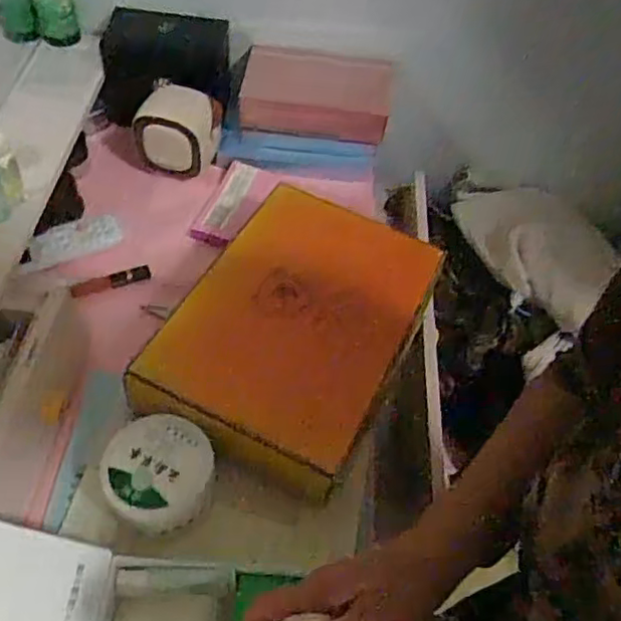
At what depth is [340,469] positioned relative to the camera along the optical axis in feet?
1.801

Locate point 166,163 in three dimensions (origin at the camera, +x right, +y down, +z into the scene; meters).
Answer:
(-0.179, -0.183, 0.792)

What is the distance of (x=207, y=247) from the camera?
29.56 inches

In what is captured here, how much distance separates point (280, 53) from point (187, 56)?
0.122 metres

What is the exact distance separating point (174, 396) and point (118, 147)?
16.54 inches

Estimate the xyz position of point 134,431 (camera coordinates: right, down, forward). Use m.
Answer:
(-0.152, 0.104, 0.549)

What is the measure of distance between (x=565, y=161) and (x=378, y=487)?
614mm

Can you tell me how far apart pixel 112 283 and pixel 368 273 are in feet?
0.931

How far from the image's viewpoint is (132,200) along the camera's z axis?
0.785 m

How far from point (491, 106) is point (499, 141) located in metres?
0.056

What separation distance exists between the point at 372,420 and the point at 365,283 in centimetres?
15.0

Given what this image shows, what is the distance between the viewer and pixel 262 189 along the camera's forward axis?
0.812 metres

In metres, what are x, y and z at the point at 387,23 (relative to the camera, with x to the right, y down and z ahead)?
(0.106, -0.397, 0.881)

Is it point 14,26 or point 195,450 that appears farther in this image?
point 14,26

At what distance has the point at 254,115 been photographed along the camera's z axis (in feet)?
2.698

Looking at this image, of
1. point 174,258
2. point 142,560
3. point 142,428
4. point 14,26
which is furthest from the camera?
point 14,26

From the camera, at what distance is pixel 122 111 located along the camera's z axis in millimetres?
813

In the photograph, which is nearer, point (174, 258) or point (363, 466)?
point (363, 466)

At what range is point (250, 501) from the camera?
53.7 centimetres

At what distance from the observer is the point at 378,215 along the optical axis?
3.016 feet

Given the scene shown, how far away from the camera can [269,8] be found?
2.984 ft

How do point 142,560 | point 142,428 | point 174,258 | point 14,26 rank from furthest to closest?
point 14,26
point 174,258
point 142,428
point 142,560

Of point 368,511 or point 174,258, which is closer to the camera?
point 368,511
